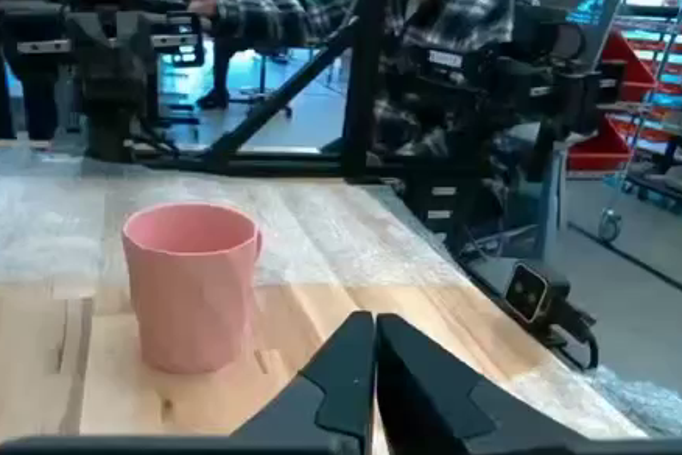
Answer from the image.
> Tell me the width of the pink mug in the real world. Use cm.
7.8
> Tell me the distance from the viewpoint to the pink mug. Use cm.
32.8
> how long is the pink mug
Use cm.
11.8
